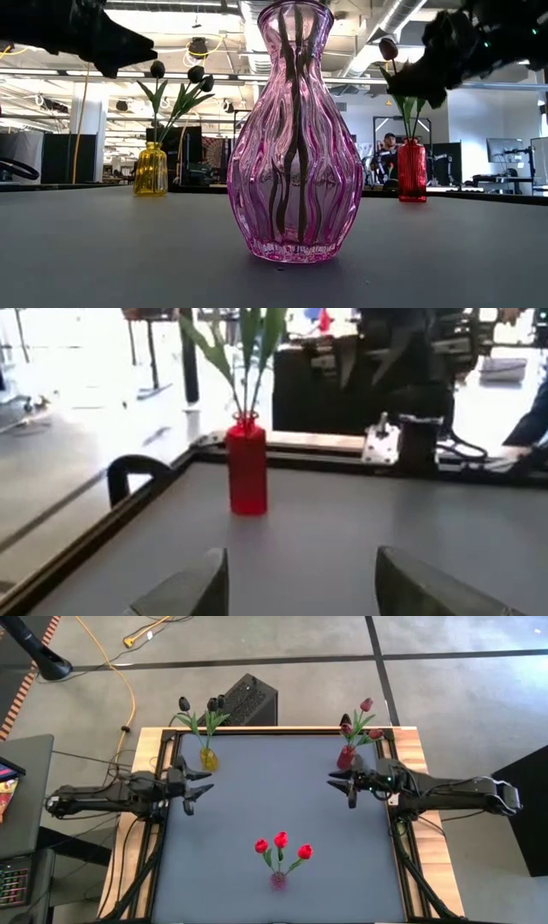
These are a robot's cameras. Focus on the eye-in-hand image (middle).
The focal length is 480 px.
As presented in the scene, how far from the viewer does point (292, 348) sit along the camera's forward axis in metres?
1.99

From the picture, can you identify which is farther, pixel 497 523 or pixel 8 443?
pixel 8 443

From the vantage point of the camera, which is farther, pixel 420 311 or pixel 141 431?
pixel 141 431

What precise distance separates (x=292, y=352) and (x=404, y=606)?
188.8 centimetres

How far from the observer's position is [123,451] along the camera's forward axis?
11.297 ft

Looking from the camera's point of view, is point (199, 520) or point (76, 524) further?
point (76, 524)

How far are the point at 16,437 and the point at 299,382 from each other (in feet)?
9.14

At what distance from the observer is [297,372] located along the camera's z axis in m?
1.92

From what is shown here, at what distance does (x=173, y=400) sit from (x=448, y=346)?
14.126 ft

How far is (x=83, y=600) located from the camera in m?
0.47

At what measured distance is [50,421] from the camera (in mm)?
4120

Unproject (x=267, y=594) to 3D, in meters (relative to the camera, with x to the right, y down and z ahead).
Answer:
(-0.007, 0.134, 0.478)

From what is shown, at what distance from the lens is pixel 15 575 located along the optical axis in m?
2.02

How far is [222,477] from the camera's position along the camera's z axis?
76.0 cm

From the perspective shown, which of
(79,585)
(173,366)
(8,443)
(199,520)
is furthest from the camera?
(173,366)

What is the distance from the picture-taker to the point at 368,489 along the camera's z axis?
2.334 feet

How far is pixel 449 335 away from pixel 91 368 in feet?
16.10

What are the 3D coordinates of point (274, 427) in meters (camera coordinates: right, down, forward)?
(0.000, -0.144, 2.040)

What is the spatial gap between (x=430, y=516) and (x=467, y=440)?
19.3 centimetres

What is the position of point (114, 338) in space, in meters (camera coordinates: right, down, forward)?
(-1.594, -1.230, 4.794)

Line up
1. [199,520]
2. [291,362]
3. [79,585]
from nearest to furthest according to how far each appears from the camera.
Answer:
[79,585] → [199,520] → [291,362]

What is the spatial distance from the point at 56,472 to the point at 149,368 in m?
2.06

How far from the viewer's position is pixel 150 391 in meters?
4.85
